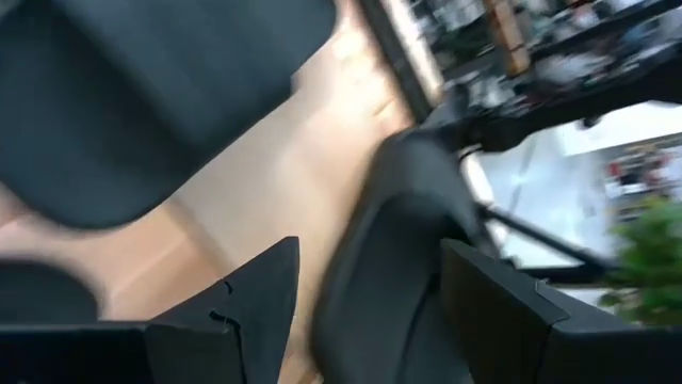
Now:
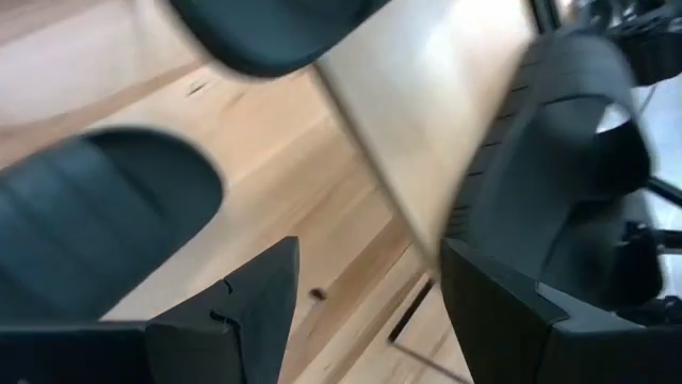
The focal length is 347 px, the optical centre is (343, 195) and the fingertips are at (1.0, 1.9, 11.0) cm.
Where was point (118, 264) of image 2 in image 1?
out of view
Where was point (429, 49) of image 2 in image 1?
[281, 165]
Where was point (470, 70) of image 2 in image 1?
[324, 176]
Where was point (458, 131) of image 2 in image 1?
[316, 230]
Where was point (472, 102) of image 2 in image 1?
[329, 202]
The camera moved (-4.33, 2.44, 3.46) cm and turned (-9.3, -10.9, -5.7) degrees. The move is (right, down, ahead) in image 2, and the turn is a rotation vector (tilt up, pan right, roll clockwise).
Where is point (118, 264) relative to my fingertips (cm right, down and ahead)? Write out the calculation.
In image 1: out of view, so can't triangulate
Depth by eye ≈ 18.3 cm
Right of the camera = (x - centre x) × depth / focal length = (118 - 343) × 18.3 / 347 = -11.9 cm
Down from the camera = (y - centre y) × depth / focal length = (264 - 195) × 18.3 / 347 = 3.6 cm
From the fingertips = (right, down, depth) - fingertips = (-11.9, 3.6, 18.3) - (1.0, 1.9, 11.0) = (-12.9, 1.7, 7.3) cm
Between the fingers? no
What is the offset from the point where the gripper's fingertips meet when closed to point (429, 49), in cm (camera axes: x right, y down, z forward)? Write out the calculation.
In image 1: (281, 165)
Lens distortion: small
With the camera's turn undone = (281, 165) rotated by (9.3, 10.9, 5.7) degrees = (353, 105)
Parallax in x = 353 - 429 = -76 px
Pixels from centre = 353 - 343 = 10 px
Depth = (focal length × move right - pixels from centre × move ahead) / parallax = (347 × (-4.33) - 10 × 3.46) / (-76) = (-1502.51 - 34.6) / (-76) = -1537.11 / (-76) = 20.2 cm
Right of the camera = (x - centre x) × depth / focal length = (429 - 343) × 20.2 / 347 = 5.0 cm
Down from the camera = (y - centre y) × depth / focal length = (49 - 195) × 20.2 / 347 = -8.5 cm
From the fingertips = (right, down, depth) - fingertips = (5.0, -8.5, 20.2) - (1.0, 1.9, 11.0) = (4.0, -10.4, 9.2) cm
Between the fingers? no
